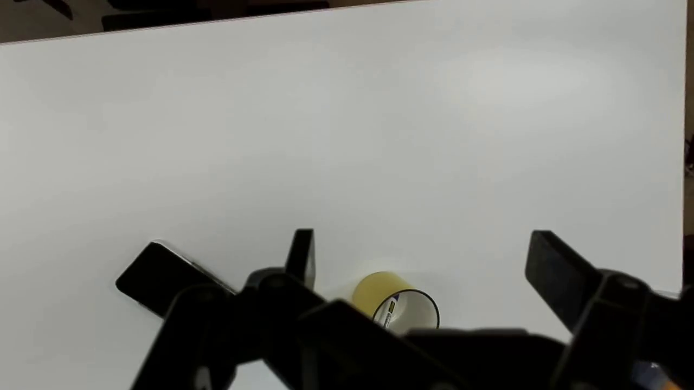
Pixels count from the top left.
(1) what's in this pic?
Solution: A wrist-camera view of a white table with a yellow cup lying between the black gripper fingers and a black phone-like slab off to the left.
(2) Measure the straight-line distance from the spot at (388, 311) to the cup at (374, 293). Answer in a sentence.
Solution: The distance separating the spot at (388, 311) and the cup at (374, 293) is roughly 2.9cm.
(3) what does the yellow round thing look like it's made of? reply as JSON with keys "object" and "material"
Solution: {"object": "yellow round thing", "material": "ceramic or enamel"}
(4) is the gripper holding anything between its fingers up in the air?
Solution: No, the gripper isn't holding anything up.
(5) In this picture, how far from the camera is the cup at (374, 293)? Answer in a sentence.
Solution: The camera sees the cup at (374, 293) at a depth of 51.2cm.
